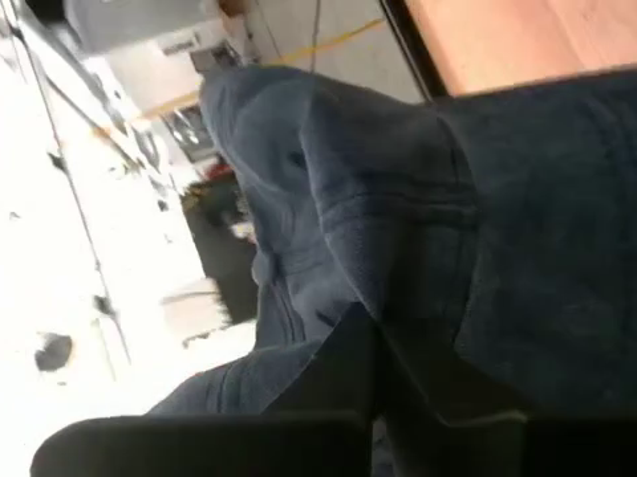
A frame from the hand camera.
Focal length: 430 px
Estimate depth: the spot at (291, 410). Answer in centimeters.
~5.8 centimeters
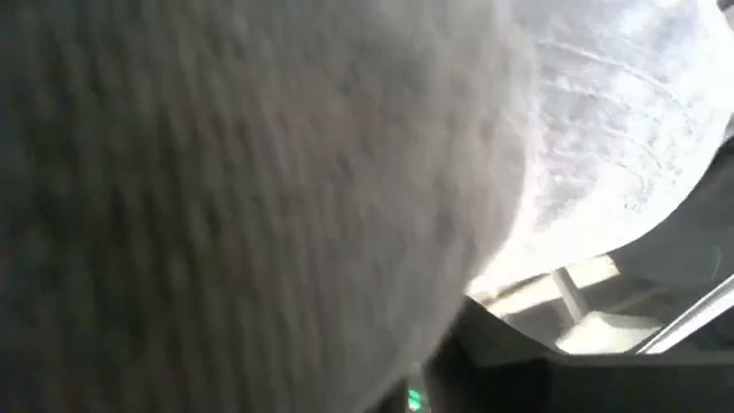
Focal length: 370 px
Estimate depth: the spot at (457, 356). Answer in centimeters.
~6.5 centimeters
